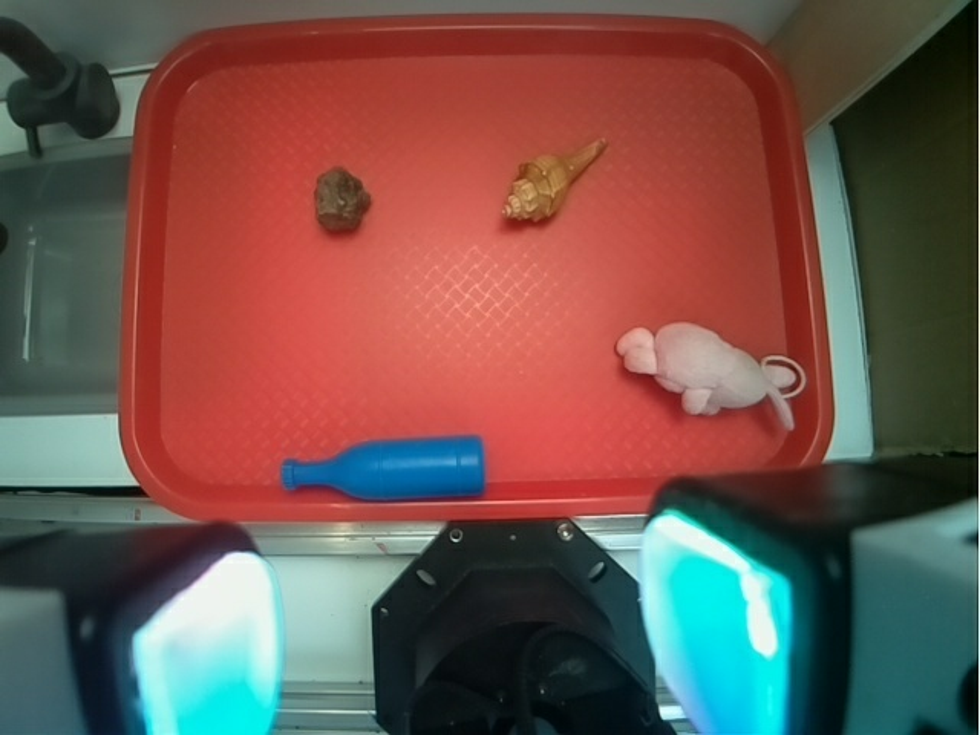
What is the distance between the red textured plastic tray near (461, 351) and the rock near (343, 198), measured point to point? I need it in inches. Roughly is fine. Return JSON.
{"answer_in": 4}

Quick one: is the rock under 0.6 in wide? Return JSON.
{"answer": false}

